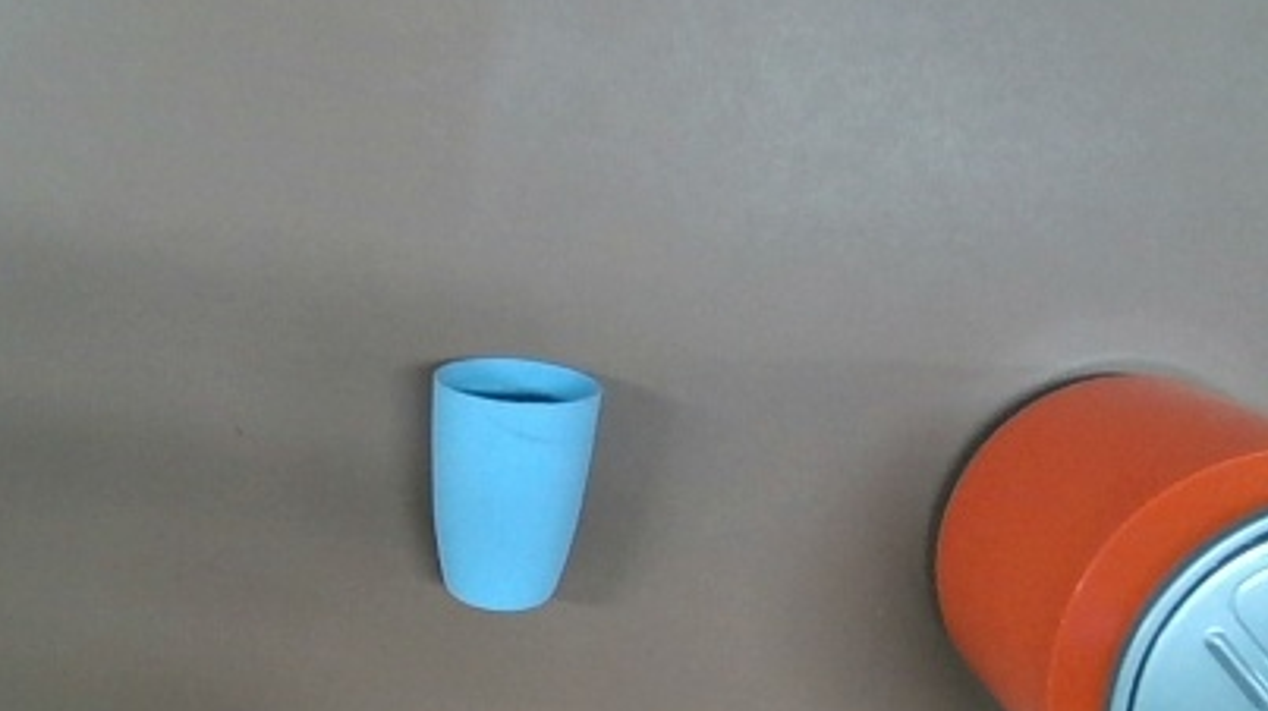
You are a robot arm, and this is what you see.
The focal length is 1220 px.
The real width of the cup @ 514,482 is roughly 7.1 centimeters.
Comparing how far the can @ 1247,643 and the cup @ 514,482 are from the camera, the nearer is the can.
